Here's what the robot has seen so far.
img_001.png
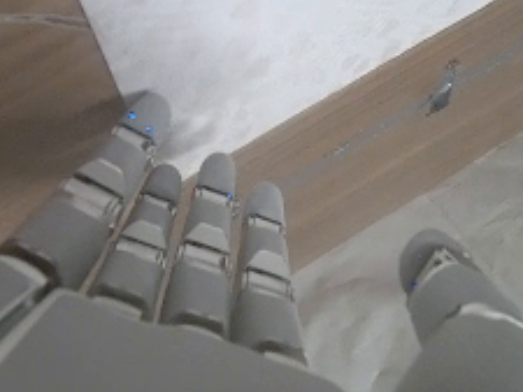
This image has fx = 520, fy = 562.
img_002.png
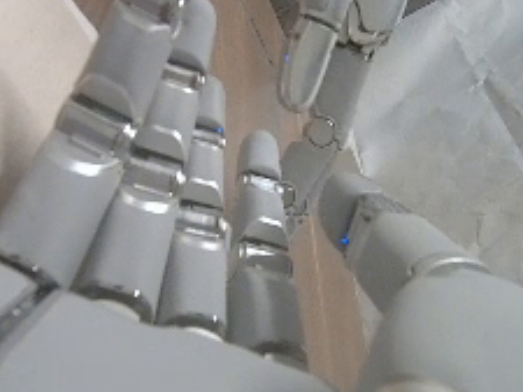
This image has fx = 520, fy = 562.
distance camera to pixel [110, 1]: 269 millimeters
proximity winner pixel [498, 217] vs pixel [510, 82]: pixel [498, 217]
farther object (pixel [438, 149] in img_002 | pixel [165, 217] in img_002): pixel [438, 149] in img_002
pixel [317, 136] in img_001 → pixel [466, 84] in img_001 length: 146 millimeters
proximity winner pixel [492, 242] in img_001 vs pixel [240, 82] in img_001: pixel [240, 82] in img_001
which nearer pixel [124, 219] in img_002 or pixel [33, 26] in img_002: pixel [124, 219] in img_002
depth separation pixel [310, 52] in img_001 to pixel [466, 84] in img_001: 158 millimeters
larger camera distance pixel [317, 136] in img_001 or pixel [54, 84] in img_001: pixel [317, 136] in img_001
